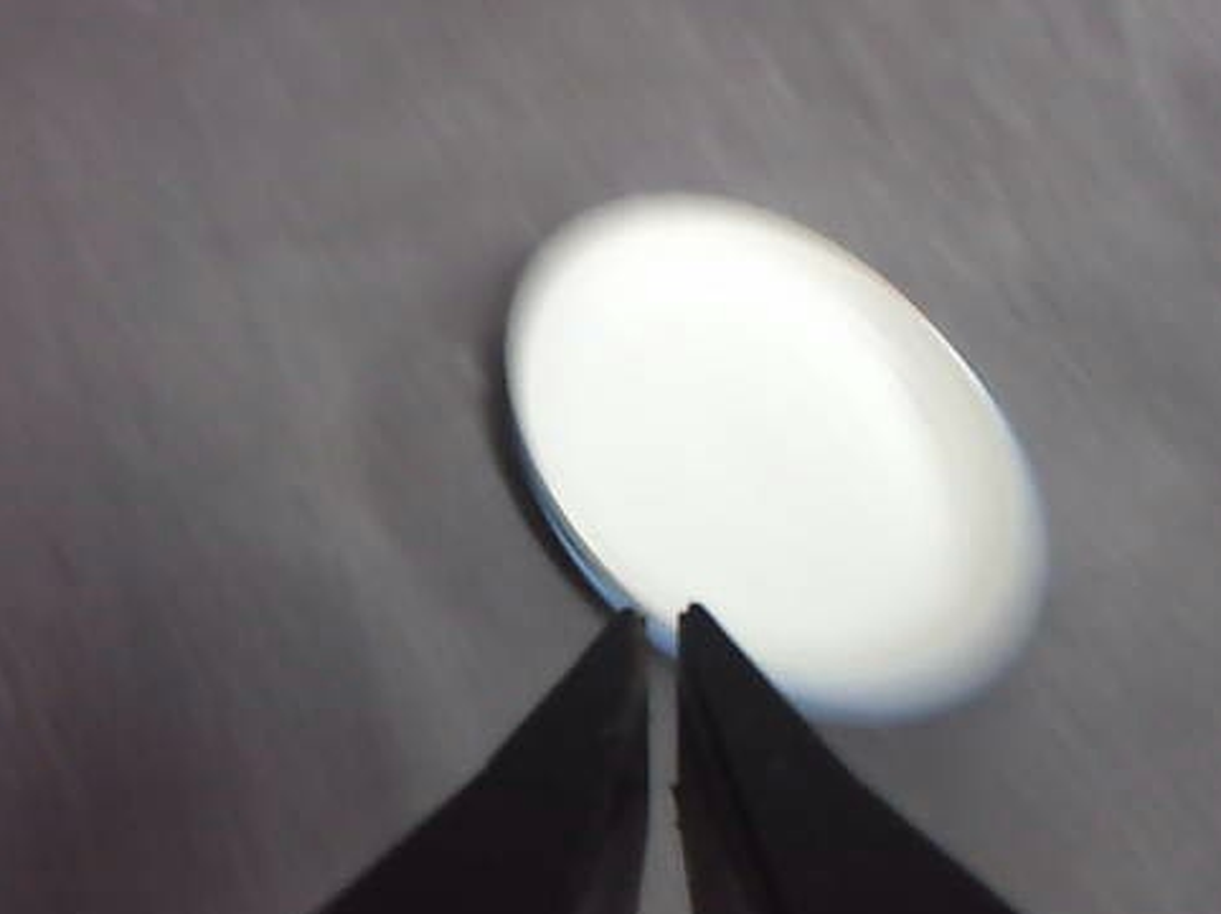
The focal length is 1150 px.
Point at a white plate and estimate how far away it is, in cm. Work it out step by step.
Location: (760, 440)
Edges: (532, 265), (1011, 657)
Span in the image = sqrt((1011 - 532)^2 + (657 - 265)^2) = 619 px
True span: about 24.0 cm
Depth = focal length * true span / span in the image = 1150 * 24.0 / 619 = 44.6 cm
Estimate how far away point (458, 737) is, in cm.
35.3
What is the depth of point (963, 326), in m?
0.532
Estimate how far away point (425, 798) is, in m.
0.340
